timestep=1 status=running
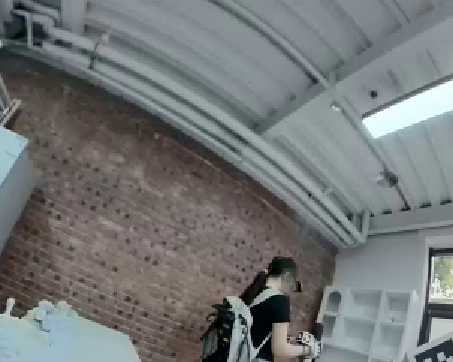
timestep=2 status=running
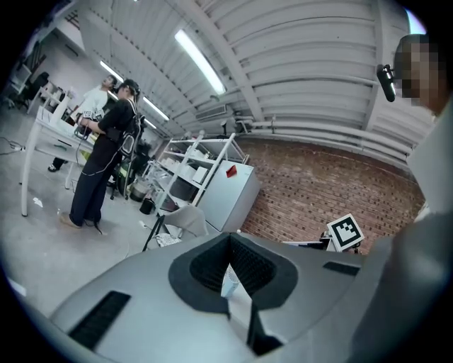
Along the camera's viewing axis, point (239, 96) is 190 cm out.
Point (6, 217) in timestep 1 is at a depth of 92 cm.
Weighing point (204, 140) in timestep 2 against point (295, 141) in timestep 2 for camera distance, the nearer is point (295, 141) in timestep 2.
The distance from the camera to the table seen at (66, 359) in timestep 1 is 45 cm.
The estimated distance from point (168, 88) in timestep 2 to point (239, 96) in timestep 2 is 205 cm.
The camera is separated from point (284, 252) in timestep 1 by 250 cm.
